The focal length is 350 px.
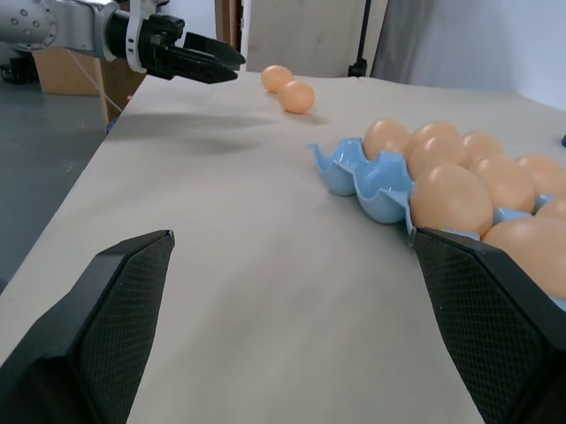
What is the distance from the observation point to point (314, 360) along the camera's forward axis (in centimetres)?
14.5

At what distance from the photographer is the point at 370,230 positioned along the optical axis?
0.777 ft

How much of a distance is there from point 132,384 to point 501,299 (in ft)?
0.248

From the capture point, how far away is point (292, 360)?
145mm

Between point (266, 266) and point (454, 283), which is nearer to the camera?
point (454, 283)

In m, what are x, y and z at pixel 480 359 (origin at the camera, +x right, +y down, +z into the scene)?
(0.042, 0.030, 0.071)

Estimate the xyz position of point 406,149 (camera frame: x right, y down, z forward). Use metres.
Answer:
(0.100, -0.048, 0.268)

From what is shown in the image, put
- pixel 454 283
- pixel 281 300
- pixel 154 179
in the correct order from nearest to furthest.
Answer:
pixel 454 283 < pixel 281 300 < pixel 154 179

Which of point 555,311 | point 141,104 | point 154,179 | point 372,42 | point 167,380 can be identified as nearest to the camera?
point 555,311

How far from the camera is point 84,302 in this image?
6.2 cm

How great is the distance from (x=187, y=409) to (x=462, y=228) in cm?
16.0

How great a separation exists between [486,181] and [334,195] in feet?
0.342

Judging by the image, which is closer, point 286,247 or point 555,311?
point 555,311

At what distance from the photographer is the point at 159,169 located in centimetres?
28.3

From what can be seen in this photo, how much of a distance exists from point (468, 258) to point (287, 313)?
0.106m

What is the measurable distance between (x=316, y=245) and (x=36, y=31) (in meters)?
0.320

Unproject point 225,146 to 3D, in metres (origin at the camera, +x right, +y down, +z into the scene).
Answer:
(-0.050, -0.063, 0.336)

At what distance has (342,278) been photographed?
19.2cm

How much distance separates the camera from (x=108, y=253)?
0.250 ft

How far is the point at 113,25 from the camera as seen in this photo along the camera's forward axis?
0.333 m

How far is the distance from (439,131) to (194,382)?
0.812 feet

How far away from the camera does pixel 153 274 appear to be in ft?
0.282

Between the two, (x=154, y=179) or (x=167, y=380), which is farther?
(x=154, y=179)
